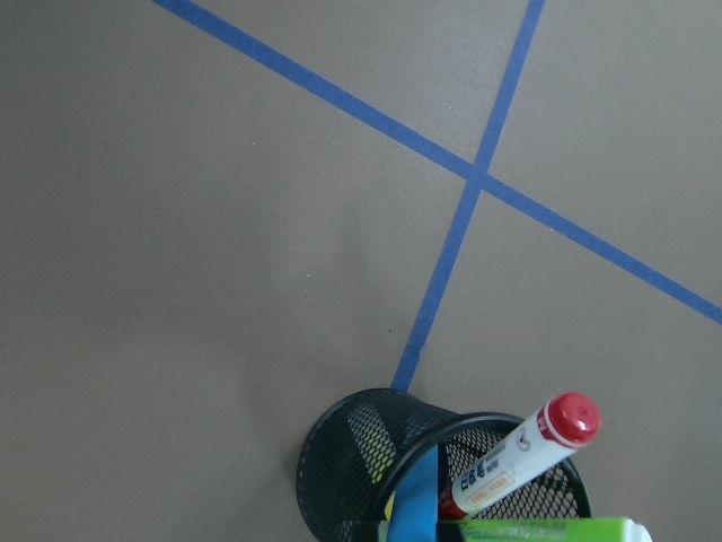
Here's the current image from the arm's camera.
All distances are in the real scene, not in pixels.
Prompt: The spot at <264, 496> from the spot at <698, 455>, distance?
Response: 28.2 centimeters

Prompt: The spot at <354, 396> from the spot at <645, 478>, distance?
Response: 20.1 centimeters

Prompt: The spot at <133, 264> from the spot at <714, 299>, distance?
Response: 36.2 centimeters

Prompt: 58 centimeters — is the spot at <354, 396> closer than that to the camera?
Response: Yes

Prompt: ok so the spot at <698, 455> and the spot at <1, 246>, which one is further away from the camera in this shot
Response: The spot at <698, 455>

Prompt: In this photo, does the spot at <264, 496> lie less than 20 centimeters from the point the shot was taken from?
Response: No

